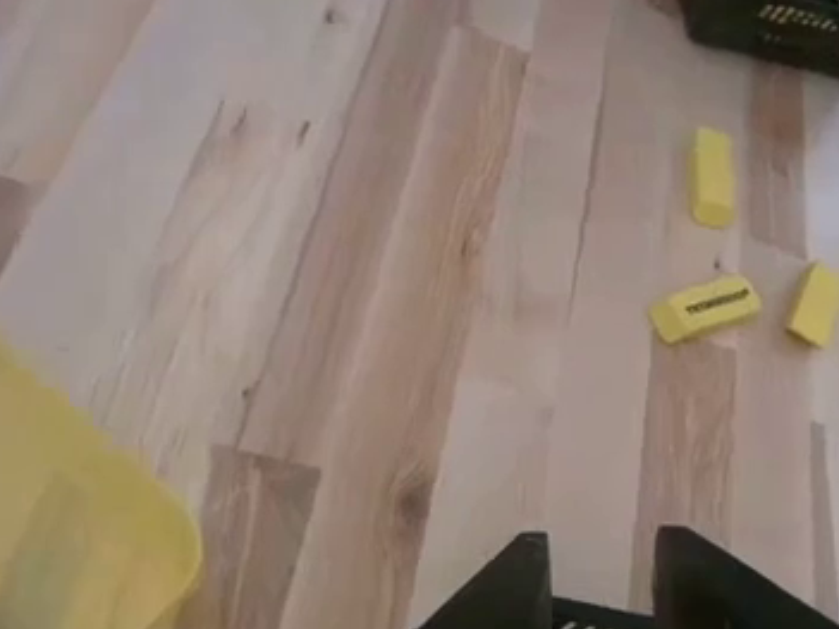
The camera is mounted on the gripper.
| the translucent yellow container located at [41, 539] camera range | 26 centimeters |
| the translucent yellow container located at [41, 539] left/right of gripper | left |
